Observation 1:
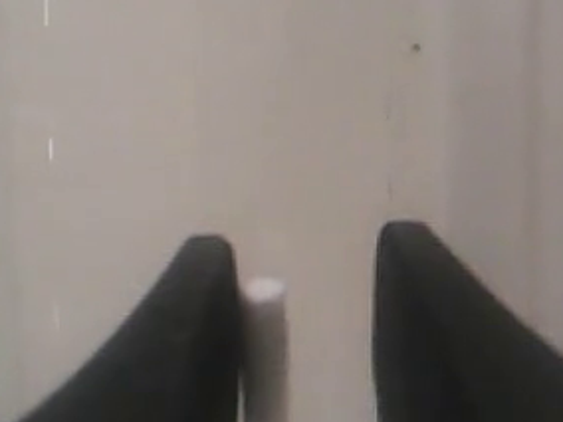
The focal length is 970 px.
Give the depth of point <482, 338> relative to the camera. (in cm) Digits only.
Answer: 9.2
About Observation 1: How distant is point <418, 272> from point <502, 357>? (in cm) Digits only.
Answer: 2.0
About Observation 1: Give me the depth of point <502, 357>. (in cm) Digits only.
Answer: 8.8
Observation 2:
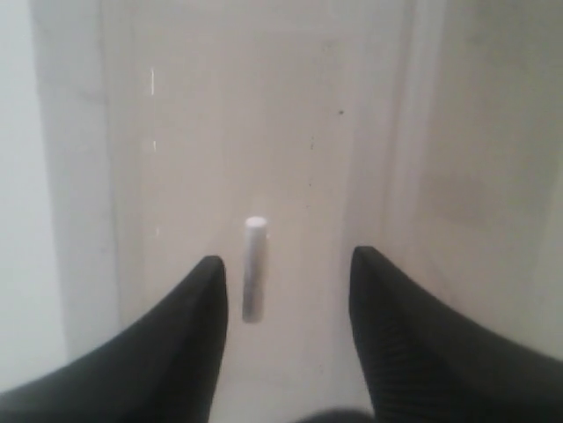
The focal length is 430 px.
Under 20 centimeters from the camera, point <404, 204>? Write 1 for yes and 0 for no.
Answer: 1
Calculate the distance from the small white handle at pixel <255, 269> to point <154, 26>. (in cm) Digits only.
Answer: 6.9
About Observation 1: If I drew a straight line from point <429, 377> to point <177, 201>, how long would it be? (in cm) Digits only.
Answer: 4.1
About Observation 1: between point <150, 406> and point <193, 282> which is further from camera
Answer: point <193, 282>
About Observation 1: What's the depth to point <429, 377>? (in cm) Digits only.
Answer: 8.9
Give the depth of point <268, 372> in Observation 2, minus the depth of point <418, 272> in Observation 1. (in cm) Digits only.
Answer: 2.8
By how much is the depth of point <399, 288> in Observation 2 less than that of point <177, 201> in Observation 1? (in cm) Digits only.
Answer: 2.3
